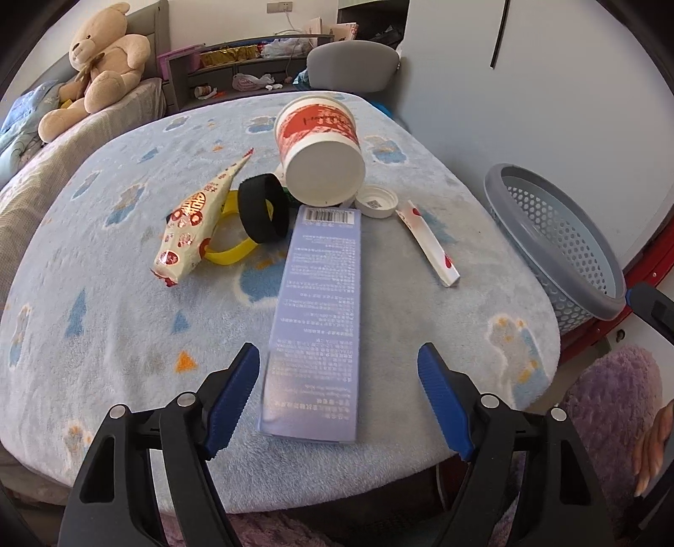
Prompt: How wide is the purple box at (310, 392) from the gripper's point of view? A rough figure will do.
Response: 4 cm

